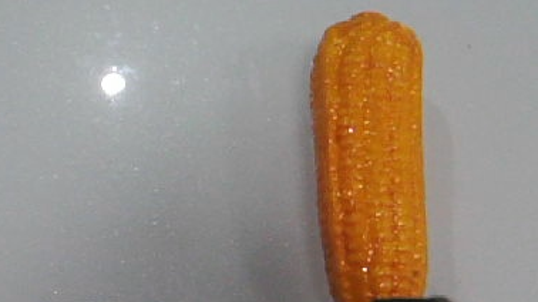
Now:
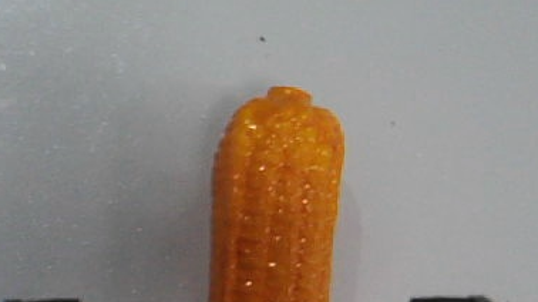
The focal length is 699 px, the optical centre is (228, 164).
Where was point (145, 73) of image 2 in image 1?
[248, 33]
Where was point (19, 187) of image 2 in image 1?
[154, 130]
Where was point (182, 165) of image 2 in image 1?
[286, 100]
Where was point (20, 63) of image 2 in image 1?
[148, 39]
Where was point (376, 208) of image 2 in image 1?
[461, 115]
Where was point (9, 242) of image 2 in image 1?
[150, 173]
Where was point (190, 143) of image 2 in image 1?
[290, 82]
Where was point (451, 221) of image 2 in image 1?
[534, 118]
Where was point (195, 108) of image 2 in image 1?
[292, 55]
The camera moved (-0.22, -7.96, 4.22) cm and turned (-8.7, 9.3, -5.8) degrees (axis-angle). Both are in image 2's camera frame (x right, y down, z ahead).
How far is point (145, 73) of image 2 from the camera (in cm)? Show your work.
Match in image 1: (248, 33)
Lens distortion: small
With the camera's turn undone = (248, 33) rotated by (8.7, -9.3, 5.8) degrees = (152, -85)
Shift in y = -85 - 73 = -158 px
Pixels from centre = -85 - 164 = -249 px
Depth = (focal length * move down - pixels from centre * move ahead) / shift = (699 * (-7.96) - (-249) * 4.22) / (-158) = (-5564.04 - (-1050.78)) / (-158) = -4513.26 / (-158) = 28.6 cm
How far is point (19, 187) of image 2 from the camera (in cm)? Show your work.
Match in image 1: (154, 130)
Lens distortion: small
With the camera's turn undone = (154, 130) rotated by (8.7, -9.3, 5.8) degrees = (43, 5)
Shift in y = 5 - 187 = -182 px
Pixels from centre = 5 - 164 = -159 px
Depth = (focal length * move down - pixels from centre * move ahead) / shift = (699 * (-7.96) - (-159) * 4.22) / (-182) = (-5564.04 - (-670.98)) / (-182) = -4893.06 / (-182) = 26.9 cm
